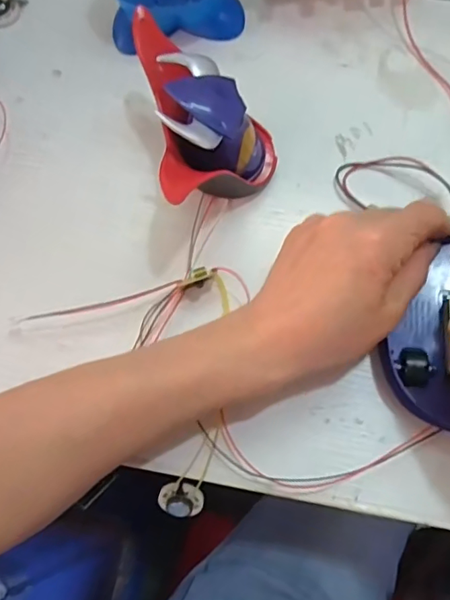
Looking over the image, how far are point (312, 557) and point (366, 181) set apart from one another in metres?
0.31

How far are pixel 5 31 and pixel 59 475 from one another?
1.097 feet

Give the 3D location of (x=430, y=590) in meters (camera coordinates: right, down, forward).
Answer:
(0.317, 0.447, 0.824)

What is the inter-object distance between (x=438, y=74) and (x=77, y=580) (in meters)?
0.50

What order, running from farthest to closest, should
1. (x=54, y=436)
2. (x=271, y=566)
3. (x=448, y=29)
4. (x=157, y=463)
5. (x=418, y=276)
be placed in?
(x=271, y=566) > (x=448, y=29) > (x=157, y=463) > (x=418, y=276) > (x=54, y=436)

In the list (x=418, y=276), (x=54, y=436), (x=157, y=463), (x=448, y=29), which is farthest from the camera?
(x=448, y=29)

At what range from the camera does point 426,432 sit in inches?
11.56

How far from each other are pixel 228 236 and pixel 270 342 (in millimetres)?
104

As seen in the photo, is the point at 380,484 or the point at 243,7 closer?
the point at 380,484

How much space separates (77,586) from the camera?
47.5cm

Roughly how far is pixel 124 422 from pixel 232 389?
0.177ft

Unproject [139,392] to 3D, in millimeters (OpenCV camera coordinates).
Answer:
(-41, 44, 256)

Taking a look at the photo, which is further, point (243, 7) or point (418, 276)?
point (243, 7)

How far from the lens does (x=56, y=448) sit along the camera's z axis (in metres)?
0.24

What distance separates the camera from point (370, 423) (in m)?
0.31

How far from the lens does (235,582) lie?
0.44 m

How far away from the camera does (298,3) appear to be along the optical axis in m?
0.39

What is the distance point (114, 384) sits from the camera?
25.8 cm

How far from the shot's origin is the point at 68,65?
1.271ft

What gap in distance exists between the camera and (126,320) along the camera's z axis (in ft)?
1.04

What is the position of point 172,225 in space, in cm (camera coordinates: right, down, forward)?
(-3.4, -4.8, 34.0)

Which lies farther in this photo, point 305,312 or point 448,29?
point 448,29

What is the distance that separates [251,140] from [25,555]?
1.052 feet
